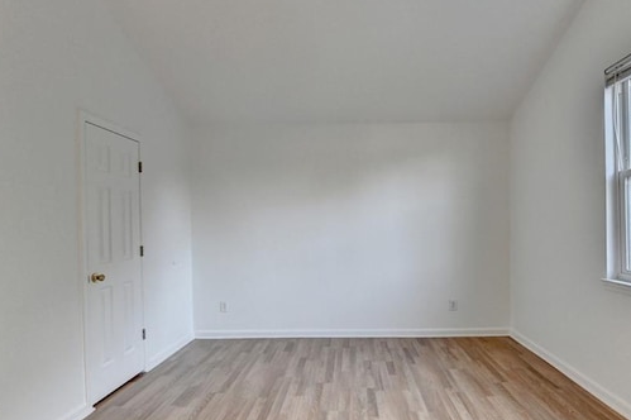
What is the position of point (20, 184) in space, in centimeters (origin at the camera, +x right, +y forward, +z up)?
(-168, 220, 15)

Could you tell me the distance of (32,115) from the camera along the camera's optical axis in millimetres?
2296

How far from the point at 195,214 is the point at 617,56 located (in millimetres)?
4058

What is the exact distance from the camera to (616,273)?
2.53 m

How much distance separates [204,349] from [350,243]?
1.92 metres

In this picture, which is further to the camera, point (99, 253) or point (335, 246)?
point (335, 246)

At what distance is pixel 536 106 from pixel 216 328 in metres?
4.08

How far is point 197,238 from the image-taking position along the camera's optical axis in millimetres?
4389

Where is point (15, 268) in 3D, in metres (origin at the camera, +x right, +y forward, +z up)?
(-1.67, 2.15, -0.33)

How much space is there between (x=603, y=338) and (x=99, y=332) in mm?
3633

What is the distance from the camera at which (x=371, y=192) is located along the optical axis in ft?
13.9

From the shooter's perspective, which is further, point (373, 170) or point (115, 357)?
point (373, 170)

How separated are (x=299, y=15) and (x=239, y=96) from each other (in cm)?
117

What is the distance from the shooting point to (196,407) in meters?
2.65

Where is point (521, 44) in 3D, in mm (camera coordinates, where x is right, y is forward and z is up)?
(1768, 3191, 1410)

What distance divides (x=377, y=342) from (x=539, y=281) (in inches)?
67.8

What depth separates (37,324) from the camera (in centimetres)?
226

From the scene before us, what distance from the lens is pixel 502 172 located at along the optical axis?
4170mm

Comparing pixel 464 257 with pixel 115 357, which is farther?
pixel 464 257

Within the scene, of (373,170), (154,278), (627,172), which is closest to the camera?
(627,172)

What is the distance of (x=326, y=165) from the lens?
14.1 ft

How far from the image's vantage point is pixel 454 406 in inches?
99.1

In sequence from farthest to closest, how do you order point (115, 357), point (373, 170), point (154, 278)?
point (373, 170), point (154, 278), point (115, 357)
